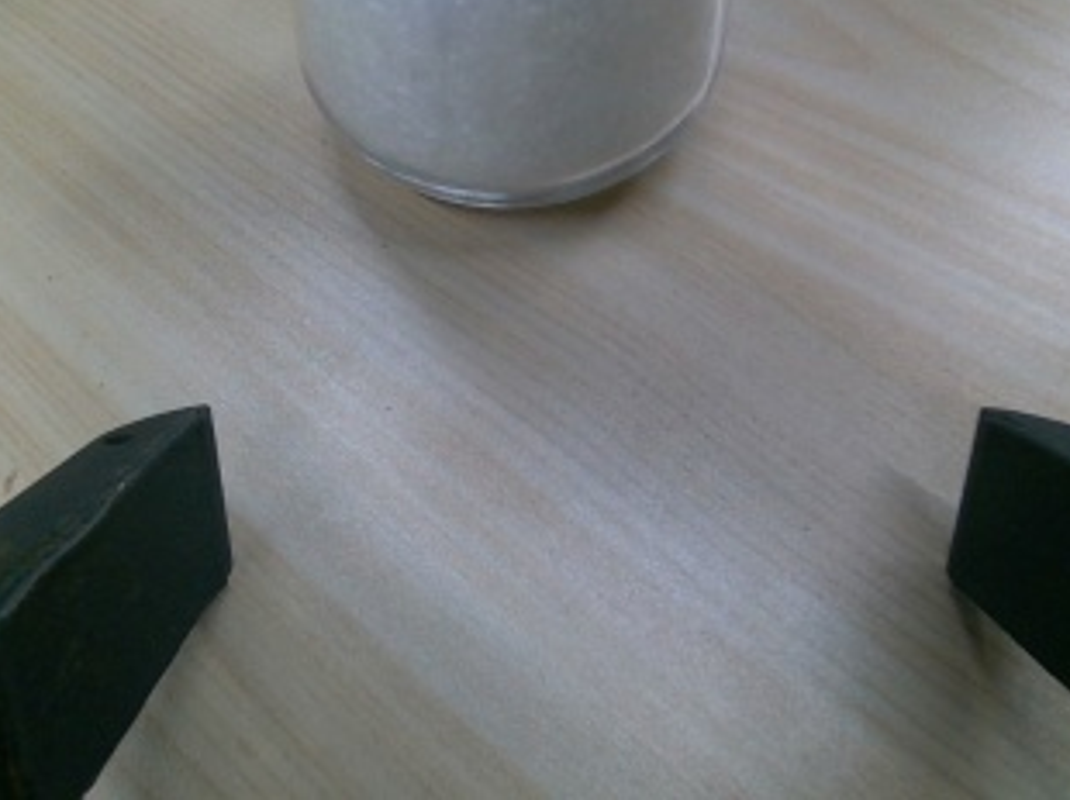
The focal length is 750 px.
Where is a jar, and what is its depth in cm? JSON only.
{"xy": [509, 84], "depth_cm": 12.7}
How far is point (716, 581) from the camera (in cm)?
12.5
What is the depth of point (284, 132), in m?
0.171
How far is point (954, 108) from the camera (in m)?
0.175
